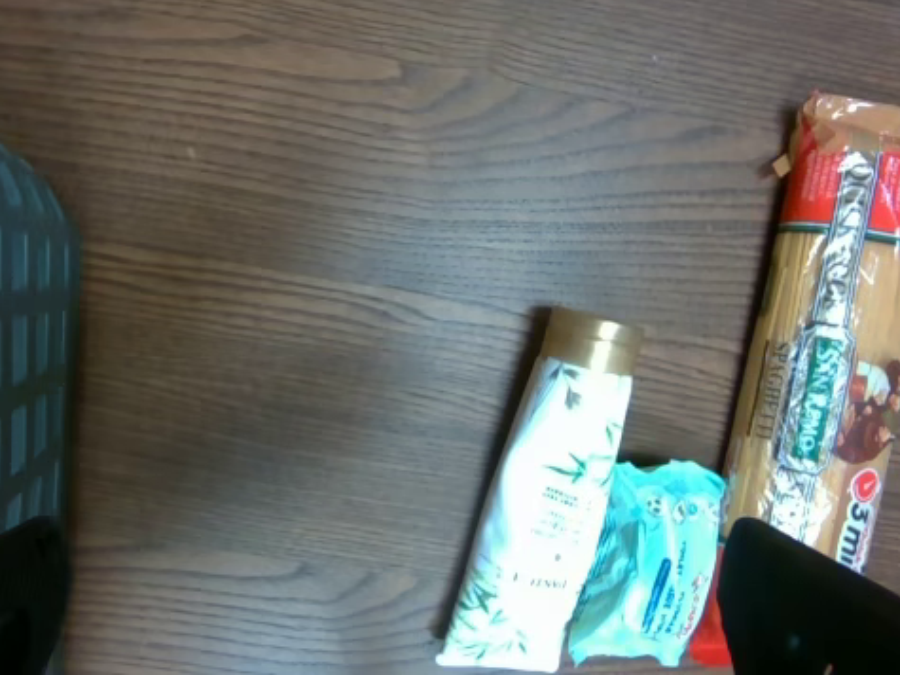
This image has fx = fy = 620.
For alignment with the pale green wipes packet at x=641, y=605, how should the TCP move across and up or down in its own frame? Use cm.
Go 13.9 cm to the right and 20.5 cm down.
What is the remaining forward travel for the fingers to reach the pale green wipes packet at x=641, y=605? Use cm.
Approximately 16.3 cm.
